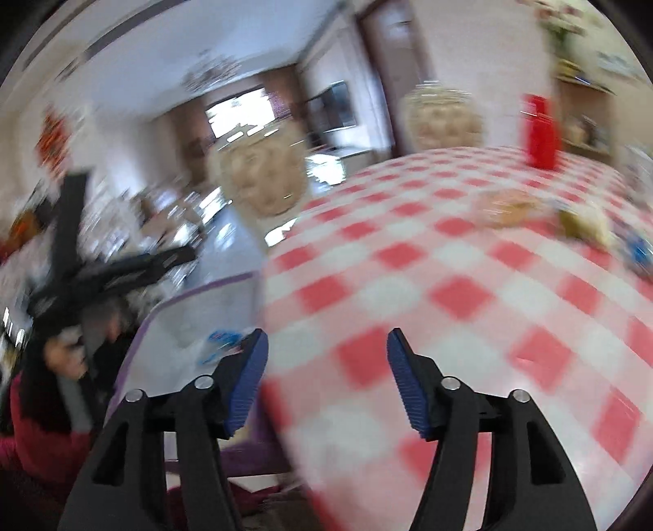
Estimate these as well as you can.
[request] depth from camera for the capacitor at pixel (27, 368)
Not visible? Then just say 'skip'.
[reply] skip
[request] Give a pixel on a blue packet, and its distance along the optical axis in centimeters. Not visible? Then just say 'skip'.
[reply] (223, 341), 42.1 centimeters
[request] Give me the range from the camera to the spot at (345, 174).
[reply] The range from the camera to the spot at (345, 174) is 305.1 centimeters.
